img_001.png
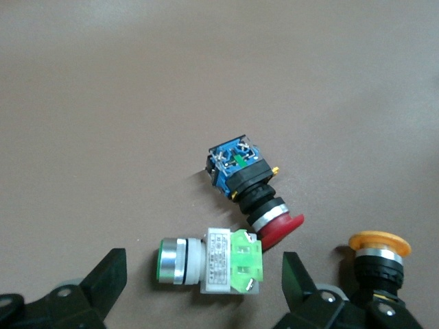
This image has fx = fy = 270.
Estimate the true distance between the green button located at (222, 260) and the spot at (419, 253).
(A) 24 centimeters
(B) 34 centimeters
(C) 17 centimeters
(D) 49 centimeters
C
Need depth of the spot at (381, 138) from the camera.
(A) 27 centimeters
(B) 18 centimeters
A
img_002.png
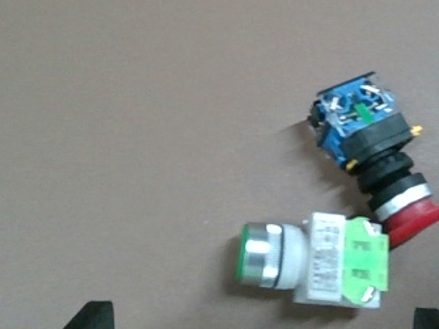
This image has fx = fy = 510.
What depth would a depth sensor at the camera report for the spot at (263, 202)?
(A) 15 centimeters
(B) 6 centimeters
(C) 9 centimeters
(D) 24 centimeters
D
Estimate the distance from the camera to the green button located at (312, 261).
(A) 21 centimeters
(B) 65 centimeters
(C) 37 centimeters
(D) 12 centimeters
A
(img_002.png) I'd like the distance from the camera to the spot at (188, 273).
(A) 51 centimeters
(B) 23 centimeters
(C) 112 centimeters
B
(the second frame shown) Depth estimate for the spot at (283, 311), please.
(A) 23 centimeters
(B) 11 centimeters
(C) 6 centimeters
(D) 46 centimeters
A
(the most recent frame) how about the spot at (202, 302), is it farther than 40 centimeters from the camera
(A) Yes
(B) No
B
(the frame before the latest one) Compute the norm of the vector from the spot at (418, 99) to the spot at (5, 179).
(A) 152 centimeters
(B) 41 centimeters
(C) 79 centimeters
B
